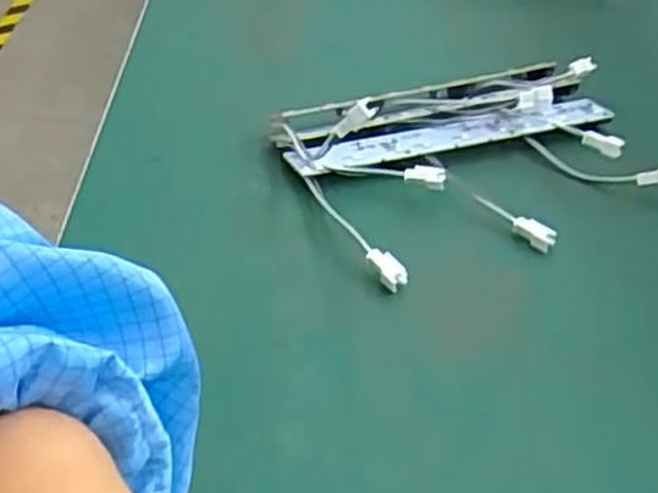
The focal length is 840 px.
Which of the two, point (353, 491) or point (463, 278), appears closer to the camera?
point (353, 491)

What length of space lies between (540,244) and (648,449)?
0.108 metres

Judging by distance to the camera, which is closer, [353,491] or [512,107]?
[353,491]

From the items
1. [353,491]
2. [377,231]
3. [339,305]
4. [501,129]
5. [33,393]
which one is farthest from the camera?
[501,129]

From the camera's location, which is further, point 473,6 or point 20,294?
point 473,6

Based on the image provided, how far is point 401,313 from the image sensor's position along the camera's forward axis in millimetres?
354

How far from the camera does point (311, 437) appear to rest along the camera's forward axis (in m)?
0.298

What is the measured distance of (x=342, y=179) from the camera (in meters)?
0.414

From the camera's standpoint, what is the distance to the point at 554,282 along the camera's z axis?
38.1 cm

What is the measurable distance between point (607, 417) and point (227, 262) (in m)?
0.168

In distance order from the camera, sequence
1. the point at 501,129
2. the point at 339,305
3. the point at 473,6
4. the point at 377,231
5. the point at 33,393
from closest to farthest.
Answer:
the point at 33,393 < the point at 339,305 < the point at 377,231 < the point at 501,129 < the point at 473,6

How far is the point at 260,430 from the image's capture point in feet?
0.990

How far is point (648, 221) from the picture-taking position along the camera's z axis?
0.426 m

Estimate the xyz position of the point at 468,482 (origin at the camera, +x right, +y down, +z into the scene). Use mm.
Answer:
(46, 78, 289)

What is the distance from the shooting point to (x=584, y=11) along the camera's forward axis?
661 millimetres

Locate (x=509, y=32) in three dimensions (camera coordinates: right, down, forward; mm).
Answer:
(144, -170, 665)

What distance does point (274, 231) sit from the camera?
391mm

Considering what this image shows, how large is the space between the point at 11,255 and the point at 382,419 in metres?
0.149

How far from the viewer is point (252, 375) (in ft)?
1.065

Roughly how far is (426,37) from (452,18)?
0.027m

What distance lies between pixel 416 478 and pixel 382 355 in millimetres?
58

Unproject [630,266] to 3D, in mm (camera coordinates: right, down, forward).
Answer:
(139, 9, 398)

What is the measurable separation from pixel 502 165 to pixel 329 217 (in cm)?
10.9
